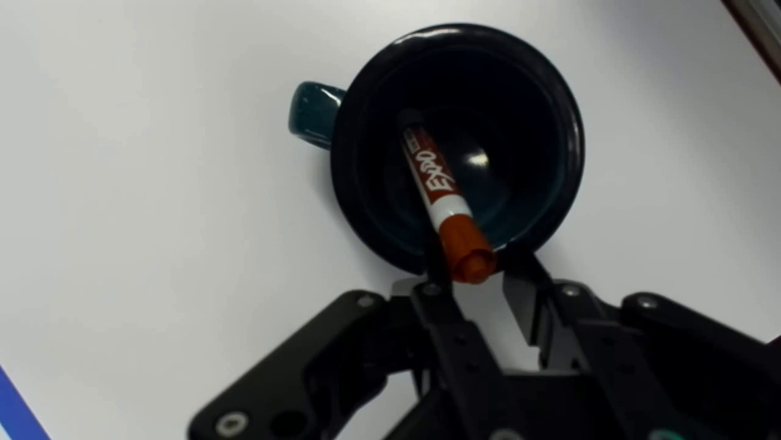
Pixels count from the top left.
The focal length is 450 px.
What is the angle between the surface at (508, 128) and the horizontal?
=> About 84°
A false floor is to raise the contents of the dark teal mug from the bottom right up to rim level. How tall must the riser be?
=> About 8 cm
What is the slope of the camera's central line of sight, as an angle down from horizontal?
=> About 85°
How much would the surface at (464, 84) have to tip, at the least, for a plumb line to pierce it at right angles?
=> About 83°
